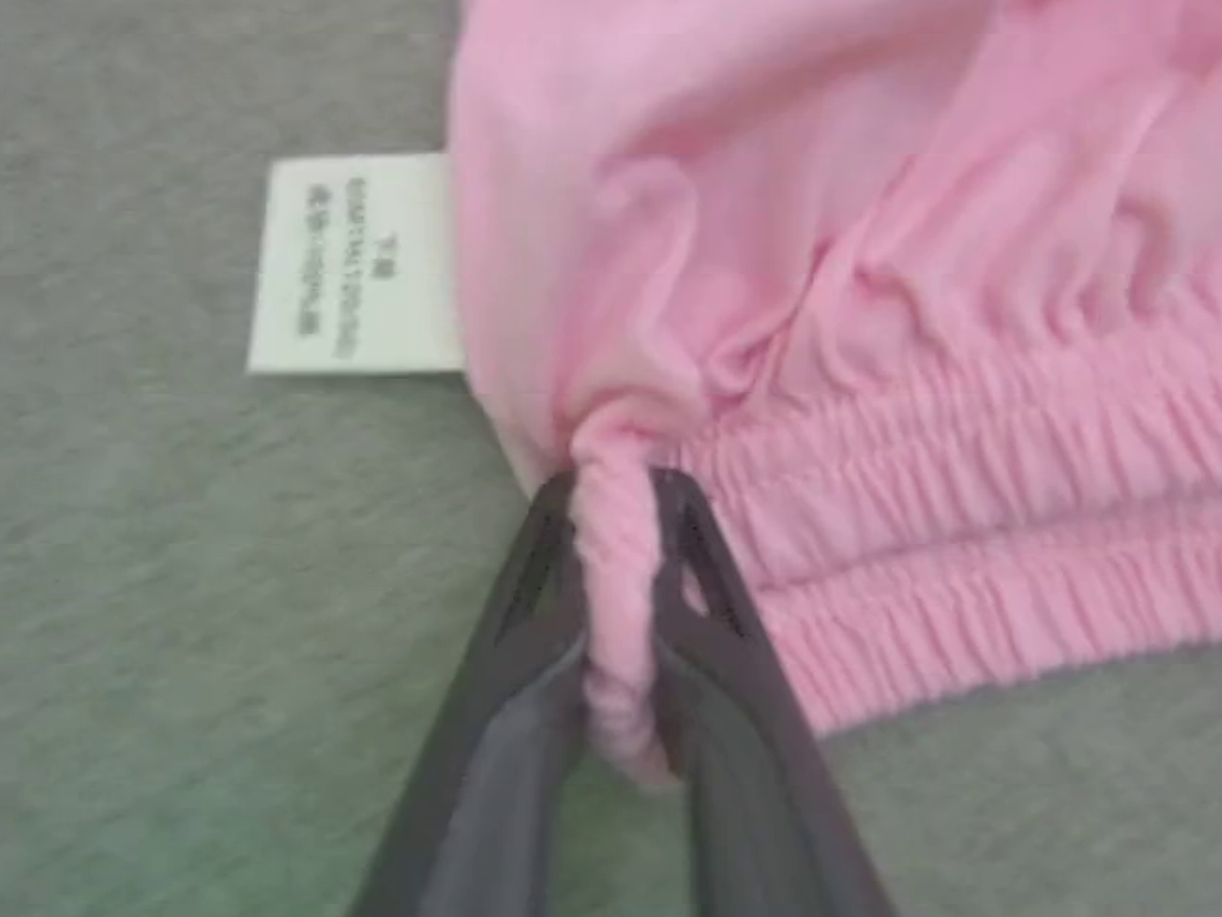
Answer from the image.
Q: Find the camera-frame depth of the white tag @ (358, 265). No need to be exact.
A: about 10cm
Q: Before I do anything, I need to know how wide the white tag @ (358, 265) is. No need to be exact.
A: about 2cm
